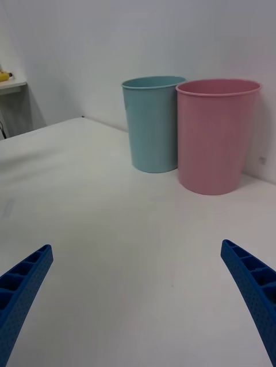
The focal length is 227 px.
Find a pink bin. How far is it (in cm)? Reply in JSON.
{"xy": [215, 134], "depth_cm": 43.8}
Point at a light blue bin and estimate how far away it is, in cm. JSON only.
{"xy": [152, 124], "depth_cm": 53.8}
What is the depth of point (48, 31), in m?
1.049
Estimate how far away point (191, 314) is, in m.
0.300
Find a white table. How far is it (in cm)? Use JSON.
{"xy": [114, 229], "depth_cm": 44.8}
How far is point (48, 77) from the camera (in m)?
1.257
